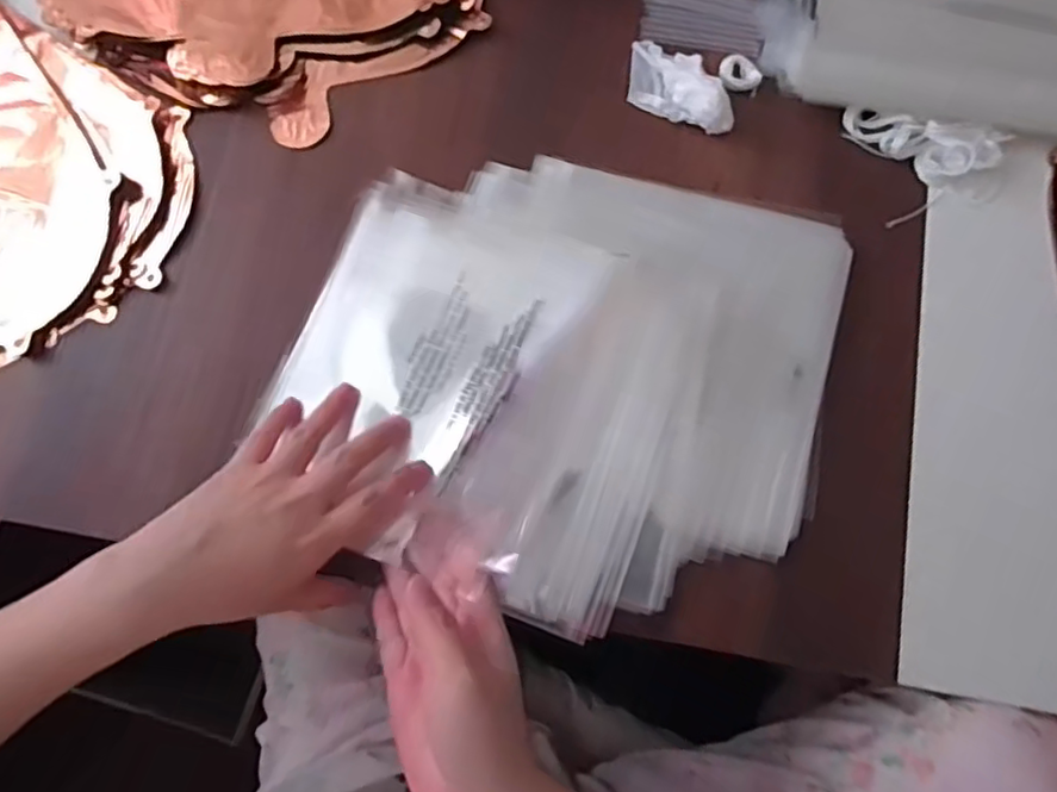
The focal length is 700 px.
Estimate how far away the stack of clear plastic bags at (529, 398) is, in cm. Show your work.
Endpoints: (275, 375), (806, 498)
True size ~ 32.3 cm
Size in the image = sqrt((806 - 275)**2 + (498 - 375)**2) = 545 px
Depth = focal length * true size / size in the image = 700 * 32.3 / 545 = 41.5 cm
